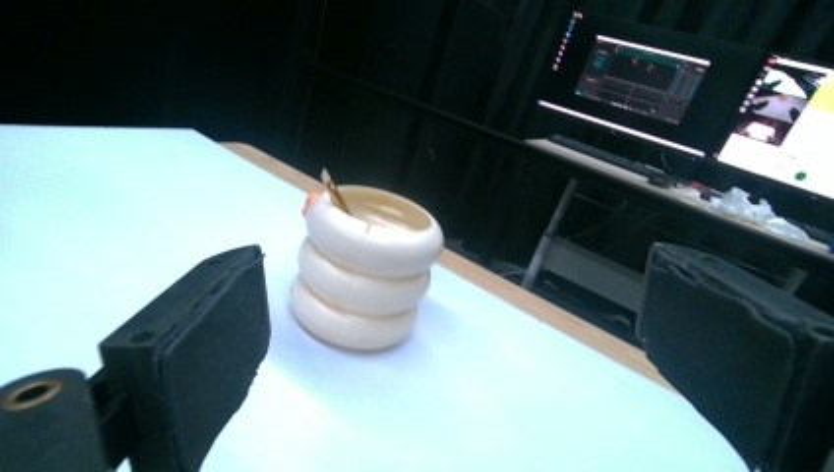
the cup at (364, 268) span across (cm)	9.8
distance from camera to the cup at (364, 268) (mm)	285
